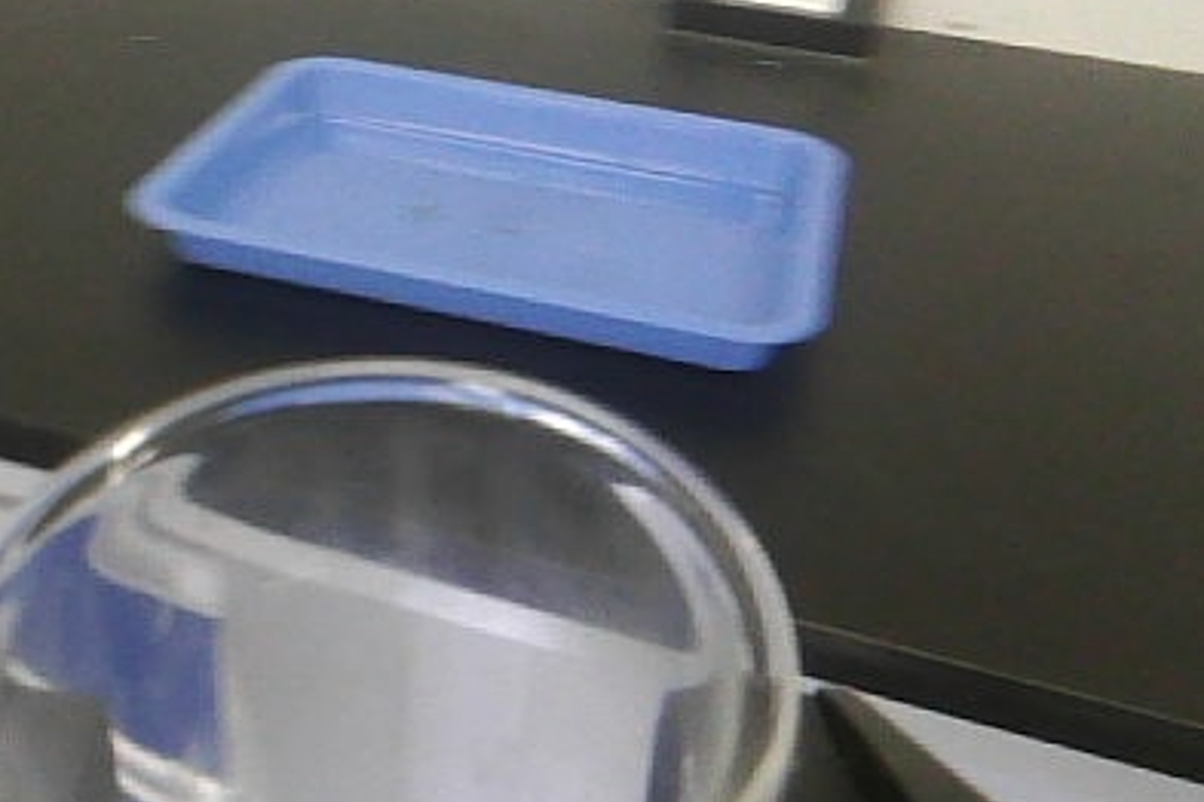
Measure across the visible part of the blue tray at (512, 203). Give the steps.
Real size ≈ 33.3 cm
Endpoints: (187, 143), (834, 264)
Size in the image = √((834 - 187)² + (264 - 143)²) = 658 px
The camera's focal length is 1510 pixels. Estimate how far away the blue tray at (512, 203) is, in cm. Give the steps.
Depth = focal length · real size / size in the image = 1510 · 33.3 / 658 = 76.4 cm
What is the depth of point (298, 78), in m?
0.900
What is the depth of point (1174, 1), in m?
1.088
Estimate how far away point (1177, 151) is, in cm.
96.0
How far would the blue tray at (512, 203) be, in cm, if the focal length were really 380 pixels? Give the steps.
Depth = focal length · real size / size in the image = 380 · 33.3 / 658 = 19.2 cm
